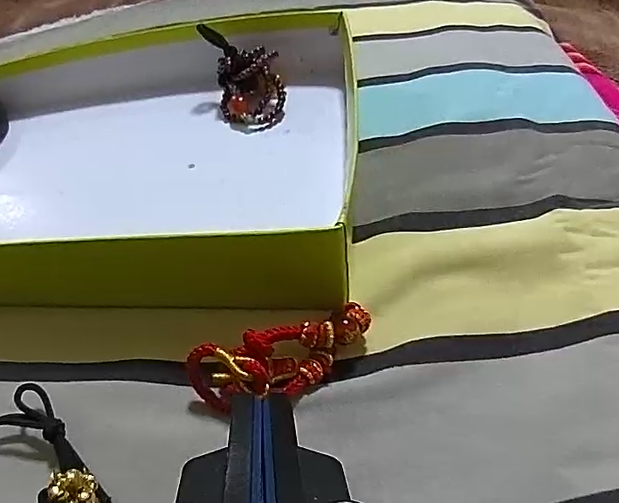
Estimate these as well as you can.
- How far does the camera sit from point (68, 363)? [inches] Format: JSON
- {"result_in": 6.0}
- Which is further off, the striped bedsheet at (521, 299) or point (374, 440)? Format: JSON
- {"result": "striped bedsheet at (521, 299)"}
- How far does the lime-green shallow cardboard box at (75, 264) sit from the striped bedsheet at (521, 299)? [inches] Format: JSON
- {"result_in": 5.3}
- What is the distance between the camera and the lime-green shallow cardboard box at (75, 264)? [inches] Format: JSON
- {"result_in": 6.0}
